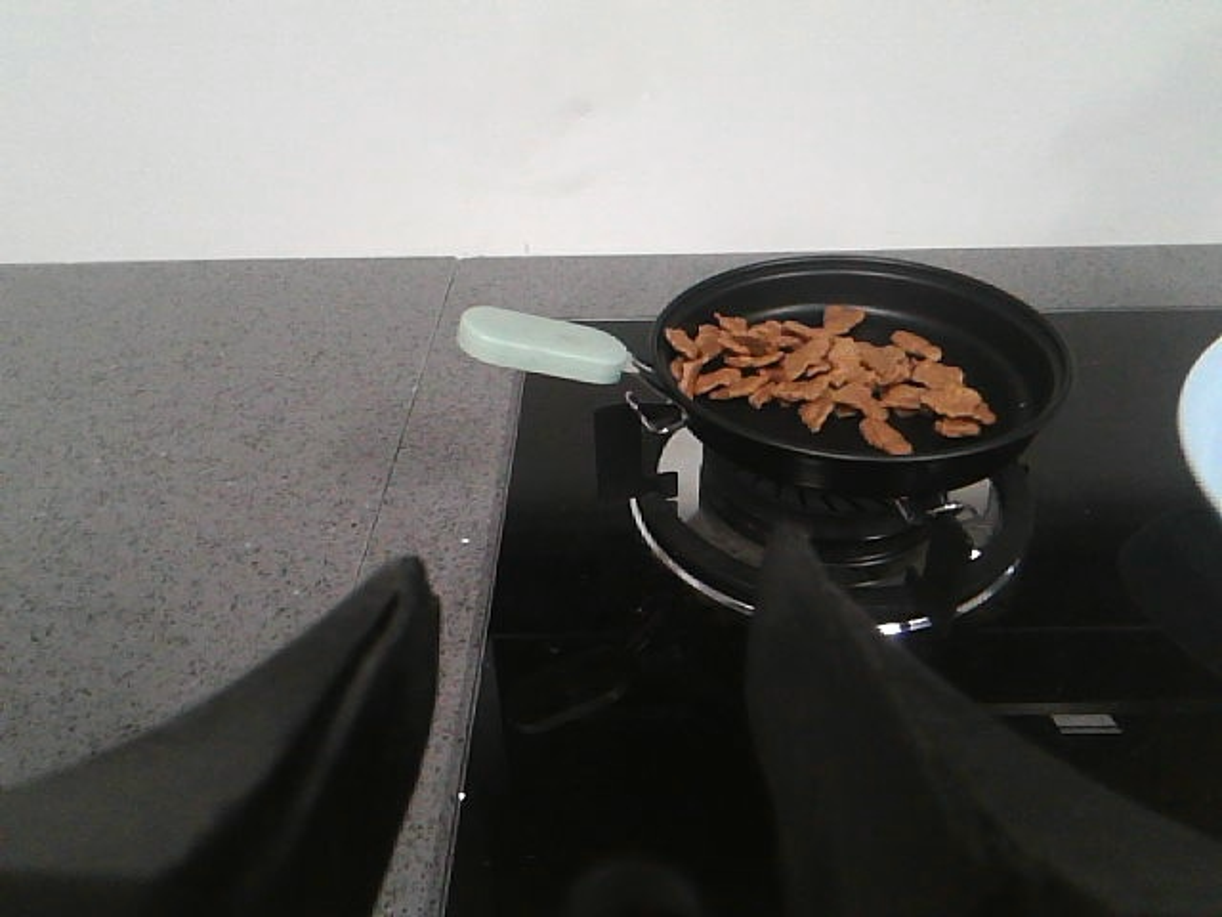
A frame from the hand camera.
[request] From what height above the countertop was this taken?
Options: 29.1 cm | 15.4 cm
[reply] 29.1 cm
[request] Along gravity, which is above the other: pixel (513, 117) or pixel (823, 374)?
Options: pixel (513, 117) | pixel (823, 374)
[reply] pixel (513, 117)
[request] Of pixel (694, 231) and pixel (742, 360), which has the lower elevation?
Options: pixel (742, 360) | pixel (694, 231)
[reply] pixel (694, 231)
